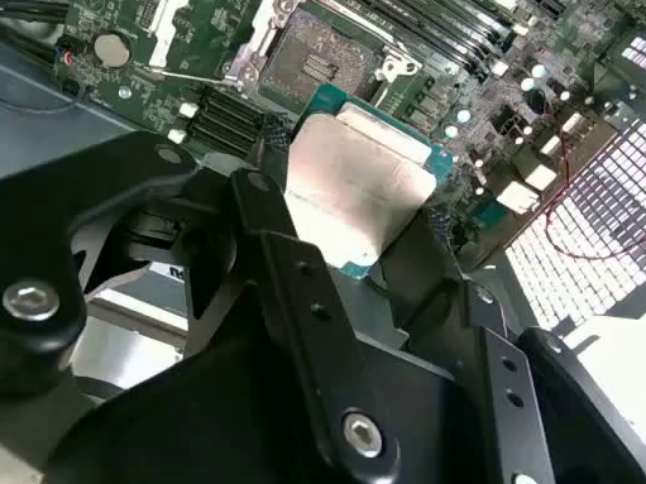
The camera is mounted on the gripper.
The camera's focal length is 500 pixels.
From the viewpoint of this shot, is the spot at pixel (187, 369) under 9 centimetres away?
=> Yes.
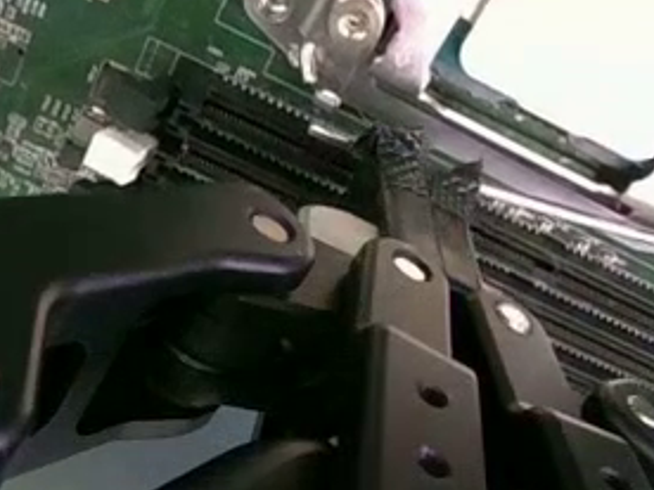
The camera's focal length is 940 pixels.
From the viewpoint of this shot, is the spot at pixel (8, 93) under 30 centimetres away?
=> Yes.
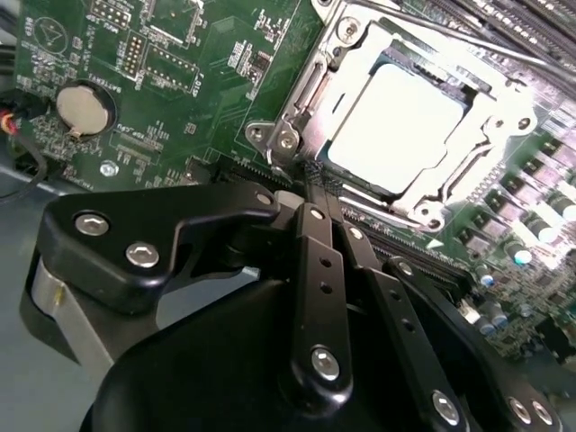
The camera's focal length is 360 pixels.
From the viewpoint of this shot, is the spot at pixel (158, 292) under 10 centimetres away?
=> Yes.
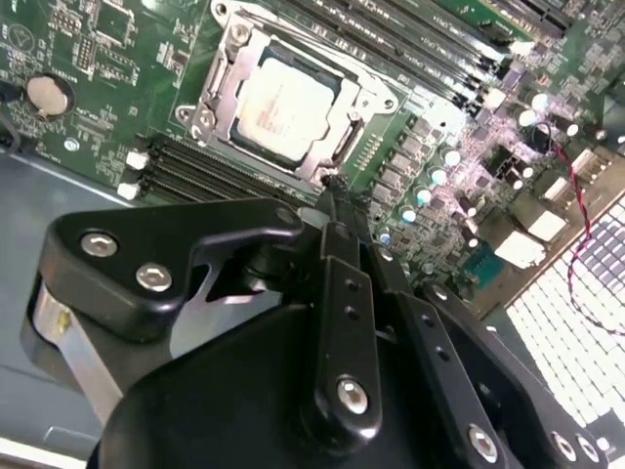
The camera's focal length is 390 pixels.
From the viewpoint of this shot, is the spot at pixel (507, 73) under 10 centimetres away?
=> No.
